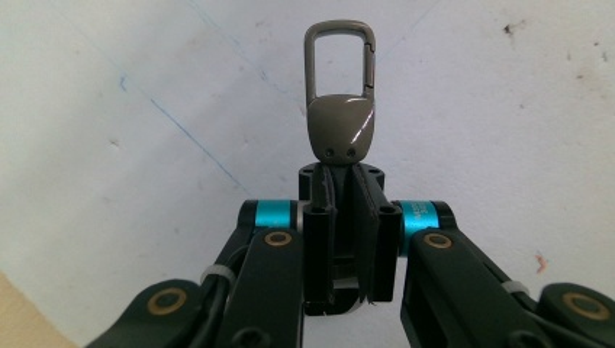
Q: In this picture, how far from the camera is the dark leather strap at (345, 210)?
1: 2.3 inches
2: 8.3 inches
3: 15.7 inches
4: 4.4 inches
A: 4
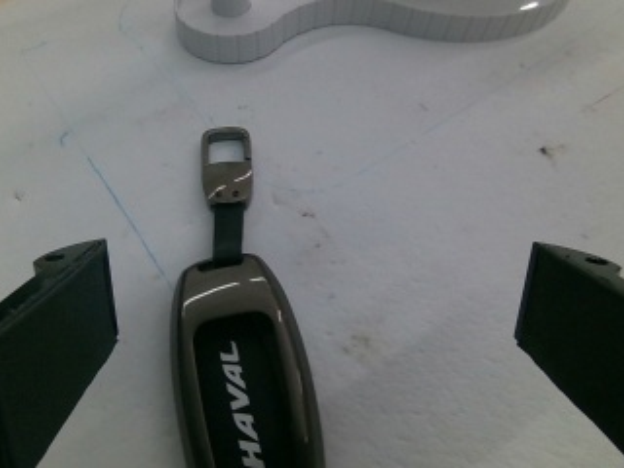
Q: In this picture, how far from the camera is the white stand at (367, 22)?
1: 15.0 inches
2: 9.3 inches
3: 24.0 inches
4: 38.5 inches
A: 2
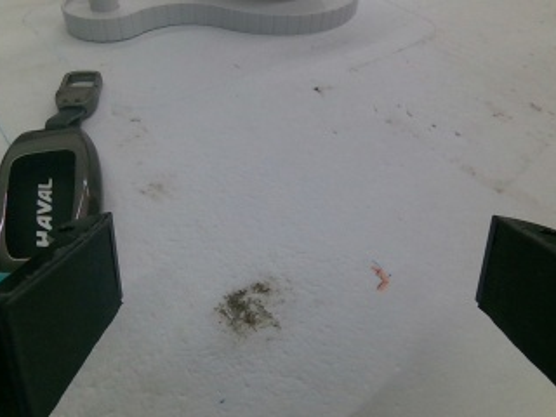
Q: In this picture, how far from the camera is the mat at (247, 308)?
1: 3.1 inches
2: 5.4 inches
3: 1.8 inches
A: 2
